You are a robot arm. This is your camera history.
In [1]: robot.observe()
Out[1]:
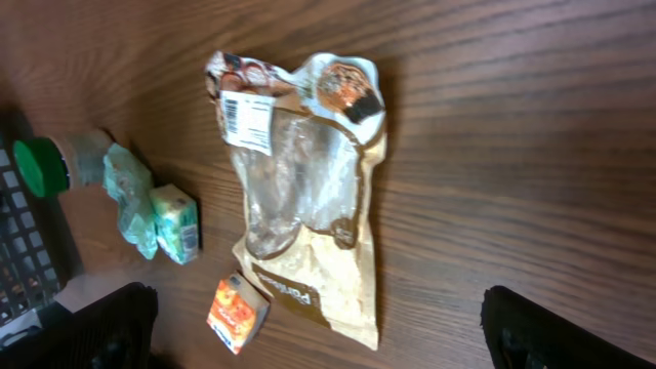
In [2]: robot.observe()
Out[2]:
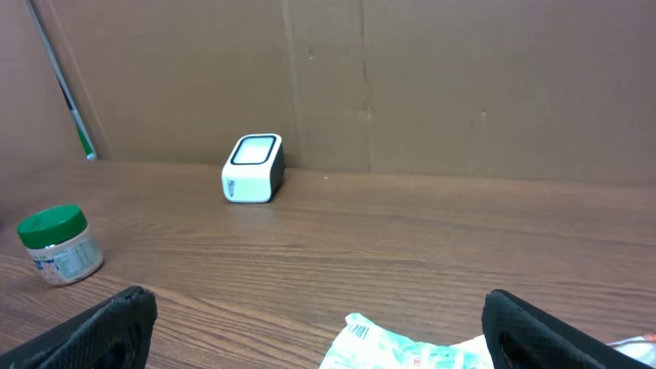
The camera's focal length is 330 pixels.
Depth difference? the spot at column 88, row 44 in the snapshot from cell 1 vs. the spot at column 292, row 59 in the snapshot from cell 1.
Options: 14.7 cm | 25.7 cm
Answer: 14.7 cm
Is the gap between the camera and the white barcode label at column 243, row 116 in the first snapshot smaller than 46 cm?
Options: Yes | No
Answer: Yes
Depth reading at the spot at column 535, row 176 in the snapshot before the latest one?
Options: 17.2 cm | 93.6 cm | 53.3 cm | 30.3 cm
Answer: 17.2 cm
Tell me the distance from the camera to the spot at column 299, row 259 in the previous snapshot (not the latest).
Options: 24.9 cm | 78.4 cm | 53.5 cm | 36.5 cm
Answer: 24.9 cm
